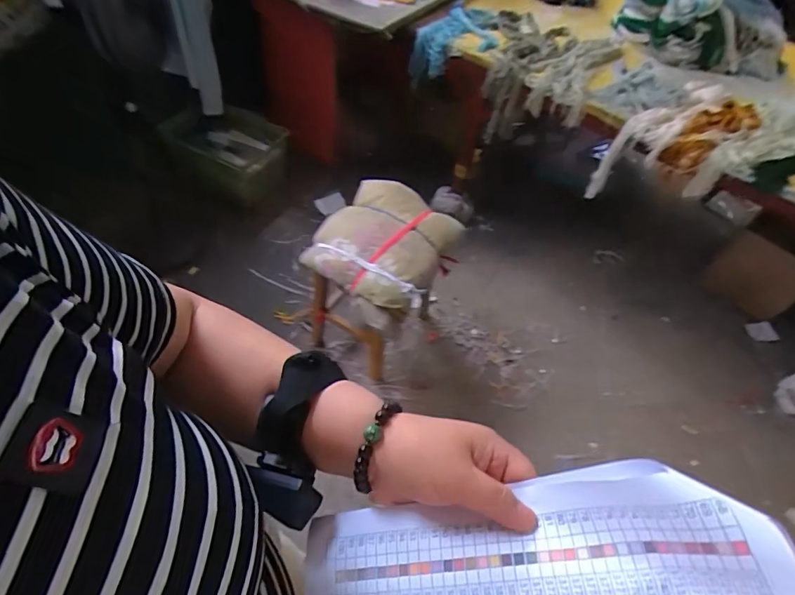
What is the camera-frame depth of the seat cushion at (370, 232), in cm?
129.7
